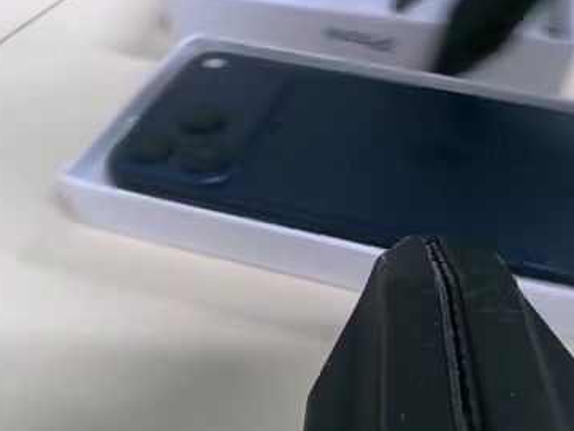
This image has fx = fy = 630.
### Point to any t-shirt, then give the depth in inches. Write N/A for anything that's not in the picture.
N/A

